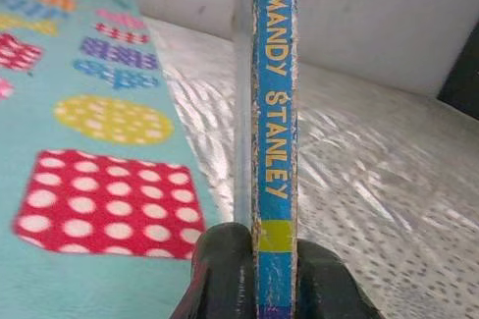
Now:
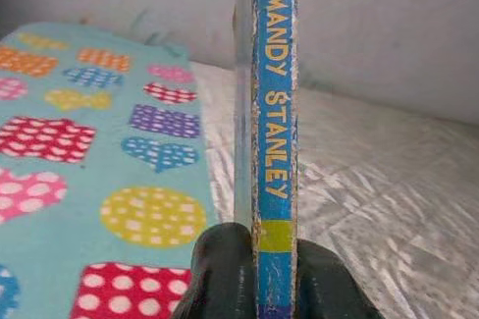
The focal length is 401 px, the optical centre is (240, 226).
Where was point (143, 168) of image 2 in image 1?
[99, 84]
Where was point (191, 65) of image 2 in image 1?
[143, 18]
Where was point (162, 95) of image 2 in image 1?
[114, 35]
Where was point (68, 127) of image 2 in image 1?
[9, 42]
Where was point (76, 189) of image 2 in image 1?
[23, 91]
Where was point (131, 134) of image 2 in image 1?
[82, 58]
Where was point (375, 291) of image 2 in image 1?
[351, 196]
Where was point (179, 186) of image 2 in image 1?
[140, 101]
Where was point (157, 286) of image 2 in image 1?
[126, 172]
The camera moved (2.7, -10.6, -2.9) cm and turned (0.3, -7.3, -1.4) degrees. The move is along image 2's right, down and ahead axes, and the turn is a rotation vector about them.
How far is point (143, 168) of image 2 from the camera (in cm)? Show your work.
Same point in image 1: (99, 84)
Lens distortion: small
Corrected for the turn = (99, 84) rotated by (-0.3, 7.3, 1.4) degrees = (158, 89)
Shift in y = 89 - 168 = -79 px
Pixels from centre = 89 - 226 = -137 px
Depth = (focal length × move down - pixels from centre × move ahead) / shift = (401 × (-10.6) - (-137) × (-2.9)) / (-79) = (-4250.6 - 397.3) / (-79) = -4647.9 / (-79) = 58.8 cm
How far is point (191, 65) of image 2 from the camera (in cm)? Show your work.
Same point in image 1: (143, 18)
Lens distortion: small
Corrected for the turn = (143, 18) rotated by (-0.3, 7.3, 1.4) degrees = (201, 23)
Shift in y = 23 - 65 = -42 px
Pixels from centre = 23 - 226 = -203 px
Depth = (focal length × move down - pixels from centre × move ahead) / shift = (401 × (-10.6) - (-203) × (-2.9)) / (-42) = (-4250.6 - 588.7) / (-42) = -4839.3 / (-42) = 115.2 cm
